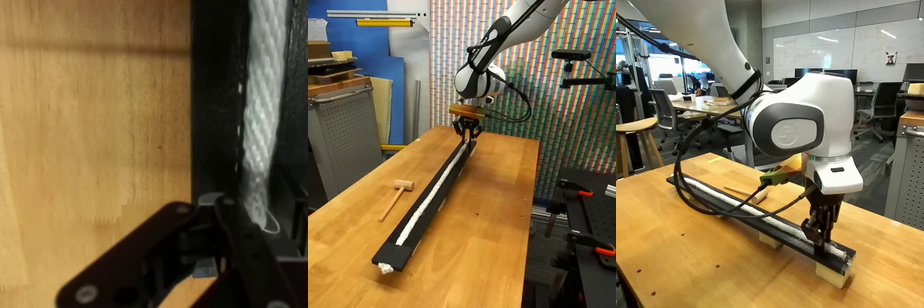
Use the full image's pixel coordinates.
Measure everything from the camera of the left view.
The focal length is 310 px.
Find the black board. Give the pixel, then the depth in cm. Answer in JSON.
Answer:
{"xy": [219, 103], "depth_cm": 15.4}

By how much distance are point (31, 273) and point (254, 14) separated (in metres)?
0.25

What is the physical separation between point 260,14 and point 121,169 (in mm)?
142

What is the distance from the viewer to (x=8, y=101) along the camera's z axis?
22.2 cm

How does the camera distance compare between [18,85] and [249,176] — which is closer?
[249,176]

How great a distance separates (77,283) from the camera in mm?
87

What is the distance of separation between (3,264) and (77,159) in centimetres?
11.1

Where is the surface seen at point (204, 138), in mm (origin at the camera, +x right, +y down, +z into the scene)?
(27, -8, 162)

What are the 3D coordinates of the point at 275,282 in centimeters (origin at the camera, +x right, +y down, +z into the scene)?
(2.9, 3.1, 7.1)

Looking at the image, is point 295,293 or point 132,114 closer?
point 295,293

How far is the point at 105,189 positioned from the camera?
9.47 inches

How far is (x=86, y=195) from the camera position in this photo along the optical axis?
243mm

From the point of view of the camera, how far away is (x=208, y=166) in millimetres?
167

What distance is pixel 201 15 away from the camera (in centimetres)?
14.3

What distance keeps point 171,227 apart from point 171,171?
12.4 cm

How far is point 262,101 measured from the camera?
0.15 metres

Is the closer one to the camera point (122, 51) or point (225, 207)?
point (225, 207)

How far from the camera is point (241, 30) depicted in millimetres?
141
